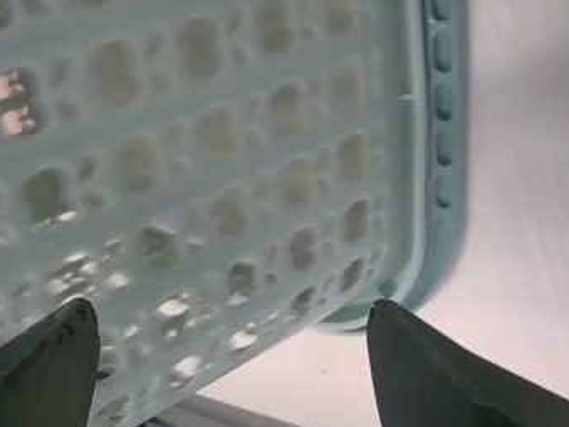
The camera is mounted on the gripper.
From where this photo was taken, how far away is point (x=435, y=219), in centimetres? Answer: That's 22.7 cm.
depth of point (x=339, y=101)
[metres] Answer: Depth: 0.195 m.
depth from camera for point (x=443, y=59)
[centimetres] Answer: I'd say 20.3 cm.
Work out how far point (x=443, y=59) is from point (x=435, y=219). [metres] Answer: I'd say 0.054 m.
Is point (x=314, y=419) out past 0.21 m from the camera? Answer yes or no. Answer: yes
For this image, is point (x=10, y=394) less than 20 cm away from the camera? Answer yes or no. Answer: yes
